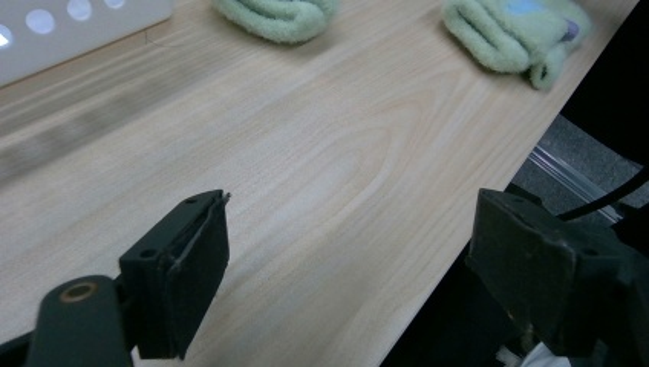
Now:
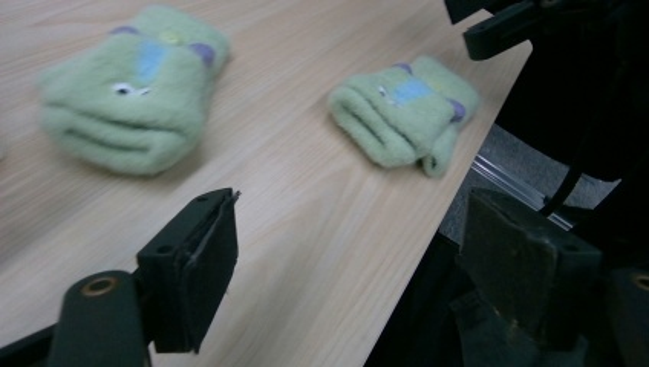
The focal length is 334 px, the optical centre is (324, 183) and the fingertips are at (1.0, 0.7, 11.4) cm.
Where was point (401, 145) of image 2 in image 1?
[516, 48]
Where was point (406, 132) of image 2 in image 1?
[522, 36]
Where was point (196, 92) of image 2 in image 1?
out of view
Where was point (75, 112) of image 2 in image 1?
out of view
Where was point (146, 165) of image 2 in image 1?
[290, 31]
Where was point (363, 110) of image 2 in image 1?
[478, 15]
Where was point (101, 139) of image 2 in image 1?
[254, 4]
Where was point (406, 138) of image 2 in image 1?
[521, 42]
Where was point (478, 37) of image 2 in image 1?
out of view
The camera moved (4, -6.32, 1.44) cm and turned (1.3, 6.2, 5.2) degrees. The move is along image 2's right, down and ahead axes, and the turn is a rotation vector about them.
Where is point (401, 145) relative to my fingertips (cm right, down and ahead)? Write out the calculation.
Same point in image 1: (516, 48)
Lens distortion: small
Corrected for the turn = (516, 48) rotated by (-1.3, -6.2, -5.2) degrees = (458, 49)
Parallax in y = 49 - 145 = -96 px
Pixels from centre = 49 - 183 = -134 px
Depth = (focal length × move down - pixels from centre × move ahead) / parallax = (334 × (-6.32) - (-134) × 1.44) / (-96) = (-2110.88 - (-192.96)) / (-96) = -1917.92 / (-96) = 20.0 cm
Right of the camera = (x - centre x) × depth / focal length = (401 - 324) × 20.0 / 334 = 4.6 cm
Down from the camera = (y - centre y) × depth / focal length = (145 - 183) × 20.0 / 334 = -2.3 cm
Offset = (right, down, depth) - fingertips = (4.6, -2.3, 20.0) - (1.0, 0.7, 11.4) = (3.6, -3.0, 8.6) cm
If I closed now, would that point be between the fingertips? no
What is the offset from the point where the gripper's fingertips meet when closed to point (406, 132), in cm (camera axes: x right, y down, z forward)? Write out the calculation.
Same point in image 1: (522, 36)
Lens distortion: small
Corrected for the turn = (522, 36) rotated by (-1.3, -6.2, -5.2) degrees = (462, 38)
Parallax in y = 38 - 132 = -94 px
Pixels from centre = 38 - 183 = -145 px
Depth = (focal length × move down - pixels from centre × move ahead) / parallax = (334 × (-6.32) - (-145) × 1.44) / (-94) = (-2110.88 - (-208.8)) / (-94) = -1902.08 / (-94) = 20.2 cm
Right of the camera = (x - centre x) × depth / focal length = (406 - 324) × 20.2 / 334 = 5.0 cm
Down from the camera = (y - centre y) × depth / focal length = (132 - 183) × 20.2 / 334 = -3.1 cm
Offset = (right, down, depth) - fingertips = (5.0, -3.1, 20.2) - (1.0, 0.7, 11.4) = (4.0, -3.8, 8.8) cm
If I closed now, would that point be between the fingertips? no
